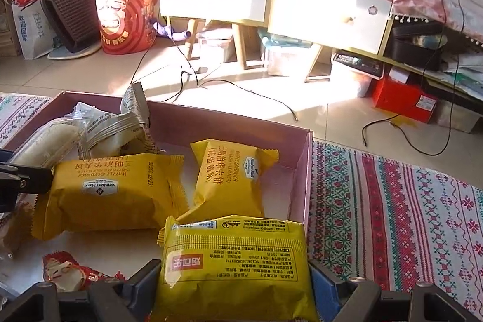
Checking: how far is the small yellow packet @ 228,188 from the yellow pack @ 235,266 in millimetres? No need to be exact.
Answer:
The estimated distance from the yellow pack @ 235,266 to the small yellow packet @ 228,188 is 75 mm.
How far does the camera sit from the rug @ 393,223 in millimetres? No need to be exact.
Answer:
The z-distance from the camera to the rug @ 393,223 is 243 mm.
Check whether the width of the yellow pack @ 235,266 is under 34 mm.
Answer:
no
